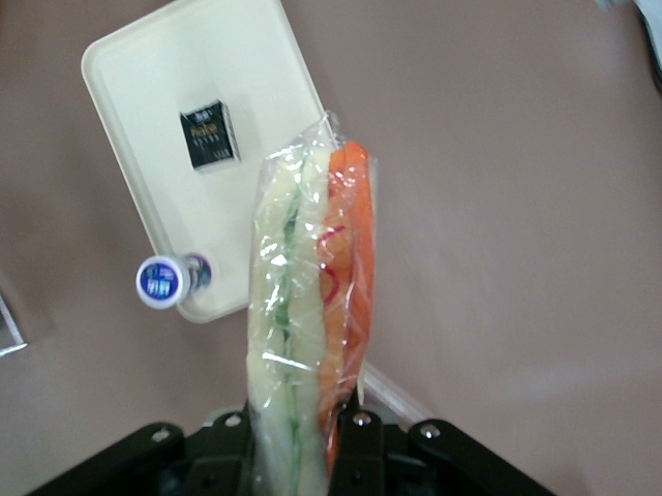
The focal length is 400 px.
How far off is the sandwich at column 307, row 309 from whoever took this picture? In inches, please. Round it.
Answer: Approximately 5 inches.
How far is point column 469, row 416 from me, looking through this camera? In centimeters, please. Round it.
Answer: Approximately 49 centimeters.
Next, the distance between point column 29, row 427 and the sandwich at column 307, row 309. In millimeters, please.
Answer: Approximately 638 millimeters.
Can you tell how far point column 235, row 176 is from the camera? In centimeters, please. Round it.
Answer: Approximately 50 centimeters.
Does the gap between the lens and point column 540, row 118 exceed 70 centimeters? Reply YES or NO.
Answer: NO.
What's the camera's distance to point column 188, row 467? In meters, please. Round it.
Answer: Approximately 0.08 meters.
